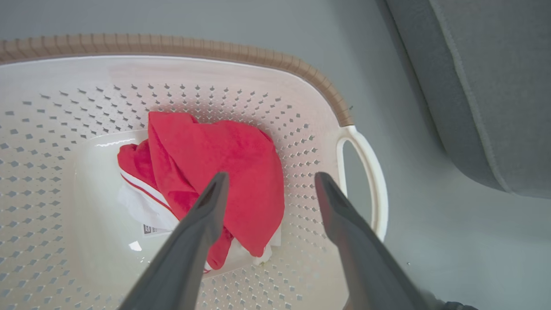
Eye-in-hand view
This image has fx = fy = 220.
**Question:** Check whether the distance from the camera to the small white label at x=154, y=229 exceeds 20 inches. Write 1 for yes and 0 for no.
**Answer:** 0

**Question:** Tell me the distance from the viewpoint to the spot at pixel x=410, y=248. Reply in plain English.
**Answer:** The spot at pixel x=410, y=248 sits about 14.5 inches away.

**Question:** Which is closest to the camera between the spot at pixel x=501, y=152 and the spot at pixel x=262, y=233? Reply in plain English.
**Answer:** Pretty sure it's the spot at pixel x=262, y=233.

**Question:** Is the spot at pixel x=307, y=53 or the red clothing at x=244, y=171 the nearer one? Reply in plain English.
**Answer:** The red clothing at x=244, y=171, by the look of it.

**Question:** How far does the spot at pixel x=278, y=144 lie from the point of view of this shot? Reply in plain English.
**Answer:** About 9.4 inches.

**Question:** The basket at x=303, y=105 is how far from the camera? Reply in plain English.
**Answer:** Depth: 6.9 inches.

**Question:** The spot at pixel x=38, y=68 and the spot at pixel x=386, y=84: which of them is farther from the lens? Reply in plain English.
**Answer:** The spot at pixel x=386, y=84 lies farther out.

